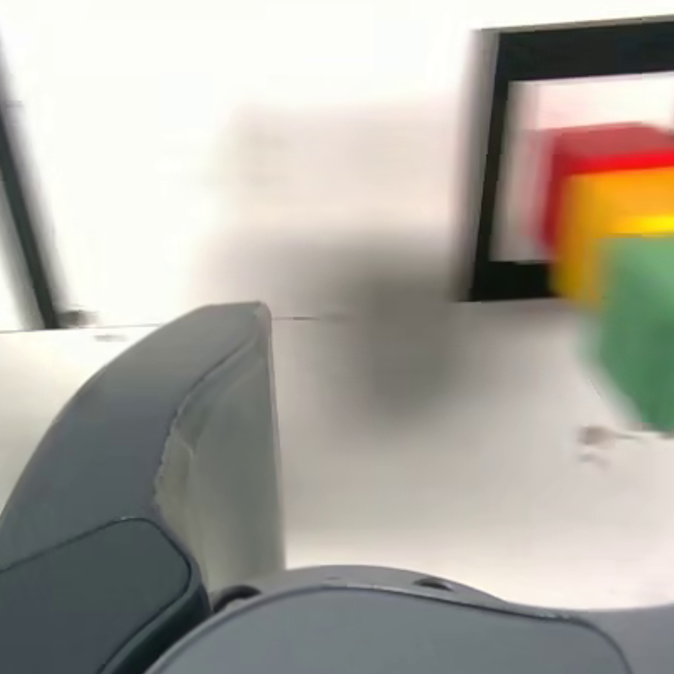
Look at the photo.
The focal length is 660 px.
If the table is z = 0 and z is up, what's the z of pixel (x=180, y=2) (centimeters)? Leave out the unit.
0.0
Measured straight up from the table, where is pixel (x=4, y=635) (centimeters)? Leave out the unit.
21.7
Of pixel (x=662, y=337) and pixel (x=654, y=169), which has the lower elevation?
pixel (x=654, y=169)
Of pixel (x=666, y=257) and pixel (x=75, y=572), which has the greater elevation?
pixel (x=75, y=572)
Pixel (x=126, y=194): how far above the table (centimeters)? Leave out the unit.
0.0
